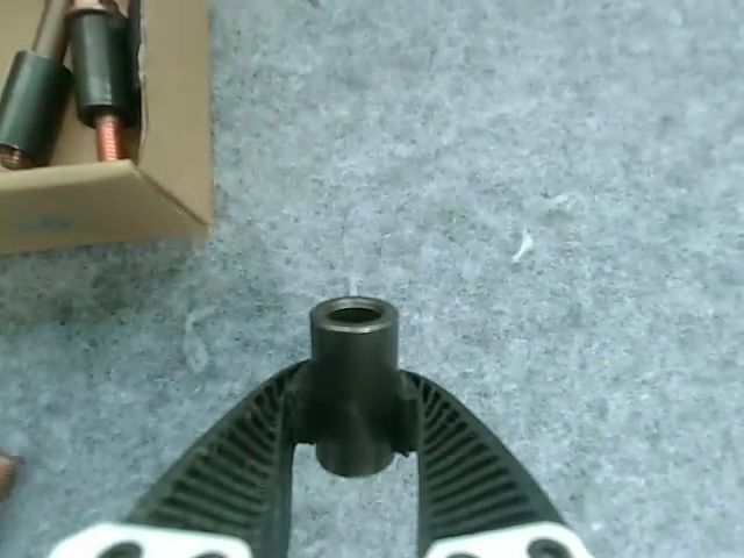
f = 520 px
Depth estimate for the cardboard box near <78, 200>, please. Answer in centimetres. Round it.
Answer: 14
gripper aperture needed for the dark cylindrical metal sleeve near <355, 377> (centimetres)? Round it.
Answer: 2
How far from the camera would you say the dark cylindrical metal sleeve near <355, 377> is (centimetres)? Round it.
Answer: 11
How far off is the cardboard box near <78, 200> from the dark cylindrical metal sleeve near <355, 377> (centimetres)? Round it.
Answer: 9
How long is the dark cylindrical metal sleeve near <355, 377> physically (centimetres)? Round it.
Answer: 4
